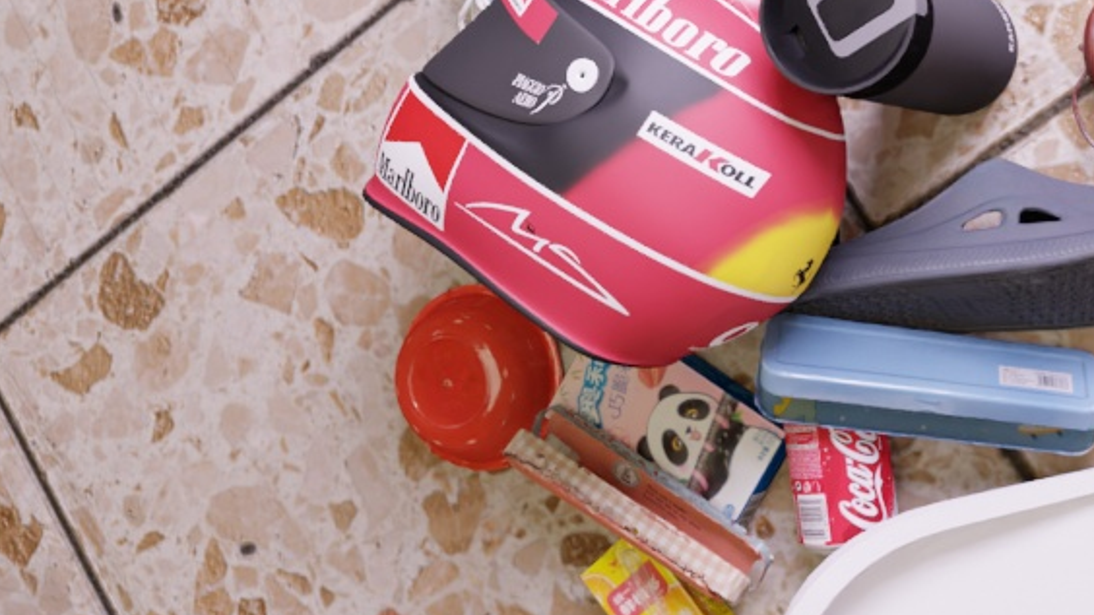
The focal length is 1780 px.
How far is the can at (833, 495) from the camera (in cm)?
111.2
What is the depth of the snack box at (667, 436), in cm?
117.0
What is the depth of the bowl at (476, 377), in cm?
121.8
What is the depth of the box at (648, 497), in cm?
114.6
